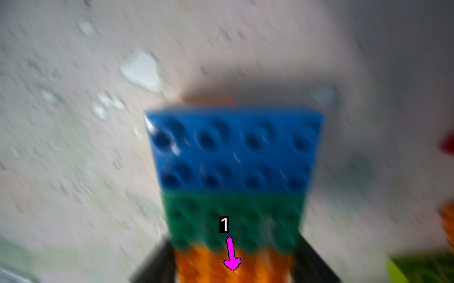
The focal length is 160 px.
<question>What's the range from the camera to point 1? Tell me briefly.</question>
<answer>Point 1 is at a depth of 0.08 m.</answer>
